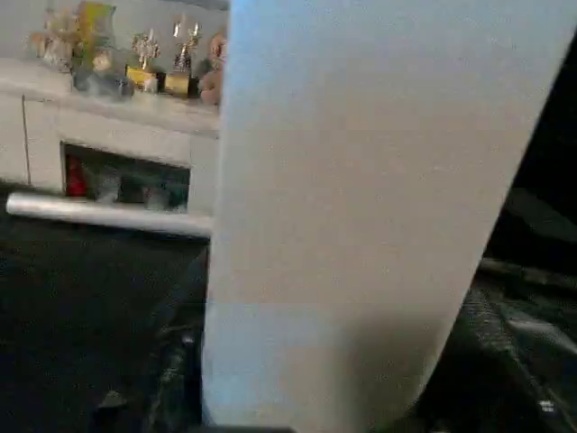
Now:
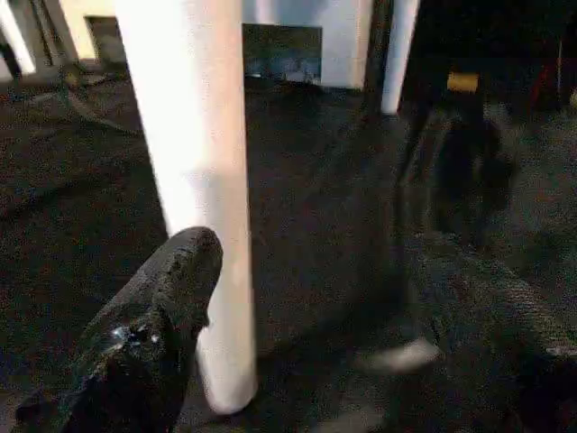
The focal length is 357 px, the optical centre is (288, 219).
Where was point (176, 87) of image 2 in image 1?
moved
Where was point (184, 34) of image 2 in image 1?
moved
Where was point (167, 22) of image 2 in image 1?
moved
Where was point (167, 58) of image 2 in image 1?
moved
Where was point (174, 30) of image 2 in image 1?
moved
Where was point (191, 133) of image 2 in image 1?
moved
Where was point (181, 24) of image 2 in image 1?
moved
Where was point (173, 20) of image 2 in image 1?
moved
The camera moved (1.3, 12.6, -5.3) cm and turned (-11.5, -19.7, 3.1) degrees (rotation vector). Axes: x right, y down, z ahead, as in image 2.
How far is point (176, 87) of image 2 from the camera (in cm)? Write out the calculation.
Match in image 1: it moved, so can't triangulate
Estimated depth ≈ 10.2 cm
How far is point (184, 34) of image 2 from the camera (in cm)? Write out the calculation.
Match in image 1: it moved, so can't triangulate
Estimated depth ≈ 9.6 cm
